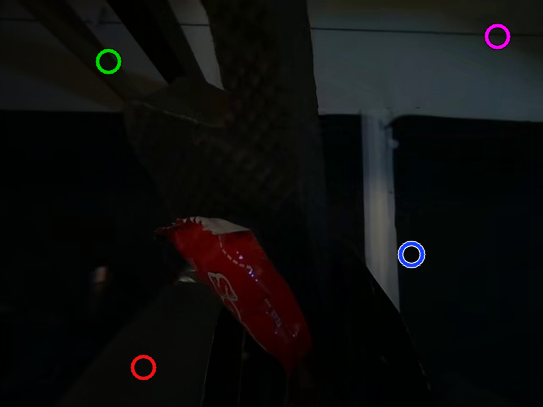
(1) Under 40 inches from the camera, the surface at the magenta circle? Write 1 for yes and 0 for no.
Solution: 1
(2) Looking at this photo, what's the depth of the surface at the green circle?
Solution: 18.9 inches
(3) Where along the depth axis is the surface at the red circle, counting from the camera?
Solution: 3.6 inches
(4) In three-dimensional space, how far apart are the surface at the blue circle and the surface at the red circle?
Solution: 22.8 inches
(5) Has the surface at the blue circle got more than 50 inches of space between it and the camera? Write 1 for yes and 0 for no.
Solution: 0
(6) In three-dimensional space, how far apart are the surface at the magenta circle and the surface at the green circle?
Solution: 32.0 inches
